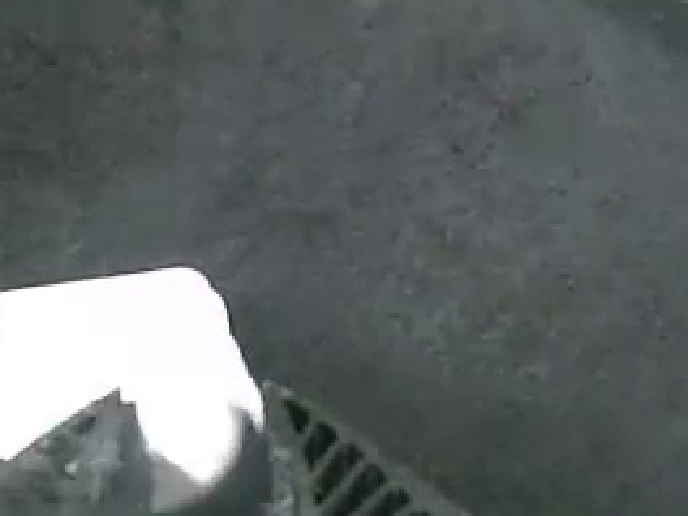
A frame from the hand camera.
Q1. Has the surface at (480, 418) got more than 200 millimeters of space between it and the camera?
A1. No

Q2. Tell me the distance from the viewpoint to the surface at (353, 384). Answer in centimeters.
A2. It's about 16.5 centimeters away.

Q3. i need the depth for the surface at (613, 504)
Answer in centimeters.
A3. Roughly 16.7 centimeters from the viewpoint.

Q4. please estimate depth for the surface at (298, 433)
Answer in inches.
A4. 5.0 inches or so.

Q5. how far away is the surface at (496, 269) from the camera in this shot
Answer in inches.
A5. Roughly 6.7 inches from the viewpoint.

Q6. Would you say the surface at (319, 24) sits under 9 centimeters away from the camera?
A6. No

